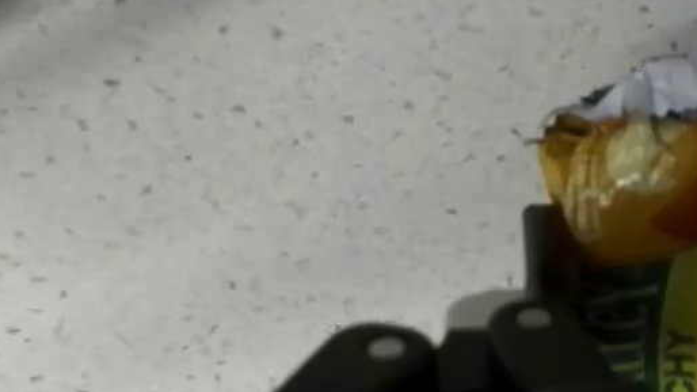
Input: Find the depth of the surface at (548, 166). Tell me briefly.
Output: About 16 centimeters.
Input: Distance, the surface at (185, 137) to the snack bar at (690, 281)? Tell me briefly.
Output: Straight line: 13 centimeters.
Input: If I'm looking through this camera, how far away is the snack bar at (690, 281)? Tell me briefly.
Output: About 15 centimeters.
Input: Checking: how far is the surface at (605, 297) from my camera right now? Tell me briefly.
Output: 16 centimeters from the camera.
